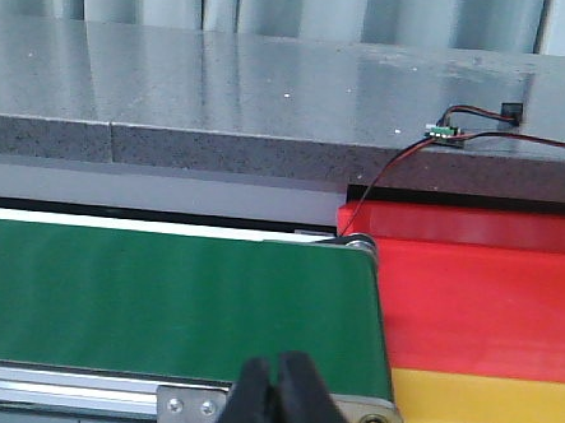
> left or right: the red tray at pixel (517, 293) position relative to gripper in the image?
right
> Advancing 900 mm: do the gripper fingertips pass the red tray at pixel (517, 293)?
yes
